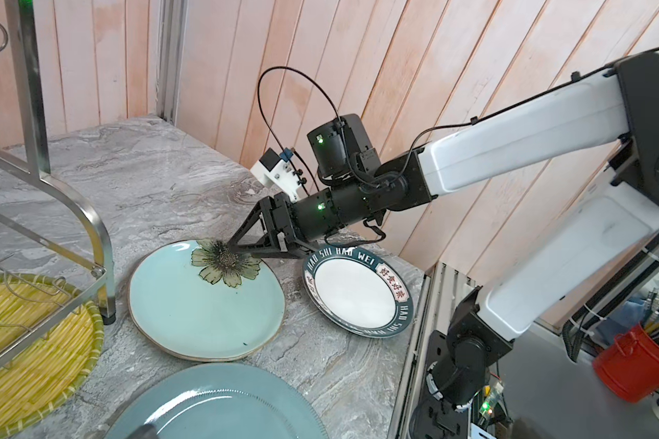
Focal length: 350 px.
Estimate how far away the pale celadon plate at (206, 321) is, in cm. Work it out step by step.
Physical size ≈ 19.7 cm
Edges: (130, 281), (279, 327)
Size in the image = √((279 - 130)² + (327 - 281)²) = 156 px
Distance from the camera = focal length × physical size / size in the image = 350 × 19.7 / 156 = 44.2 cm
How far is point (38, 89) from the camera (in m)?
0.29
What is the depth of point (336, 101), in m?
0.73
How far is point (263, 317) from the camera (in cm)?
49.4
